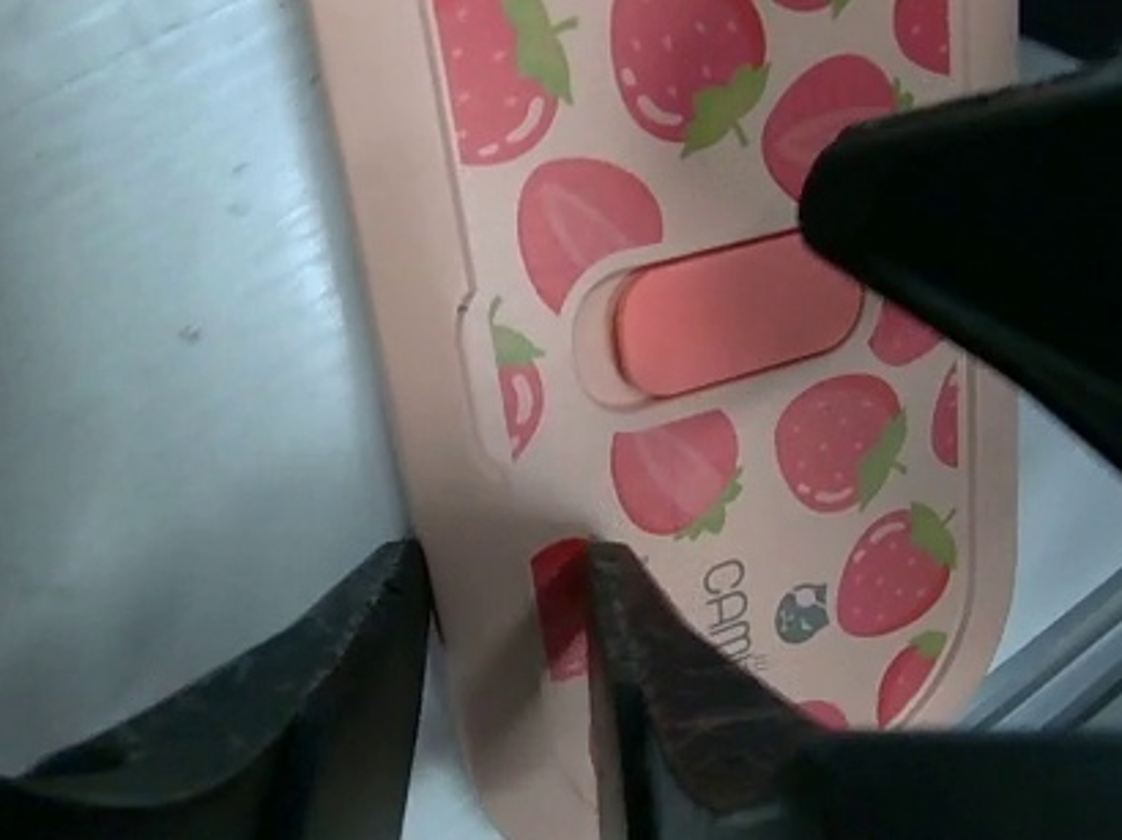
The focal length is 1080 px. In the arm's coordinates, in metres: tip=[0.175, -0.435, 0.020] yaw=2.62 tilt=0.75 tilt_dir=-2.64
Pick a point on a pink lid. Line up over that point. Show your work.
Pink lid: pixel (699, 83)
Where the gripper would land: (501, 566)
Error right in the image: about 0.027 m
Error up in the image: about 0.064 m
Image right, in the arm's axes = (cos(yaw), sin(yaw)) = (cos(2.62), sin(2.62)) = (-0.867, 0.498)
Image up, in the arm's axes = (-sin(yaw), cos(yaw)) = (-0.498, -0.867)
Move = error right * image right + error up * image up = 0.027 * (-0.867, 0.498) + 0.064 * (-0.498, -0.867) = (-0.055, -0.042) m
Goal = tip + move = (0.175, -0.435) + (-0.055, -0.042) = (0.120, -0.477) m
Length of the move = sqrt((-0.055)^2 + (-0.042)^2) = 0.069 m
Lined up before moving (within 0.02 m)? 0.069 >= 0.02, so no
